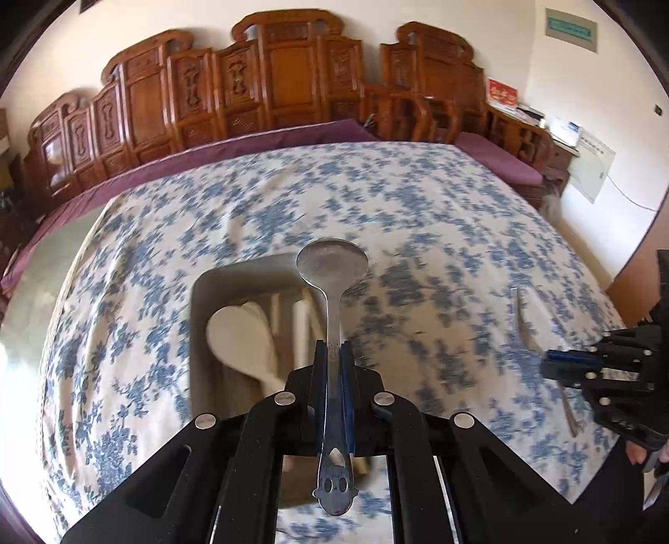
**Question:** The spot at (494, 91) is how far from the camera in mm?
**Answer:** 1038 millimeters

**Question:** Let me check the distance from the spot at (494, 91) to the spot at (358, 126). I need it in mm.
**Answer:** 1049 millimeters

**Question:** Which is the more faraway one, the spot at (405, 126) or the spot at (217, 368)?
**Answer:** the spot at (405, 126)

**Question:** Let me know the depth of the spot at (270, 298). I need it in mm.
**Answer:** 268 millimeters

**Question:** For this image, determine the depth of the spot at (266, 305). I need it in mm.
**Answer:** 263 millimeters

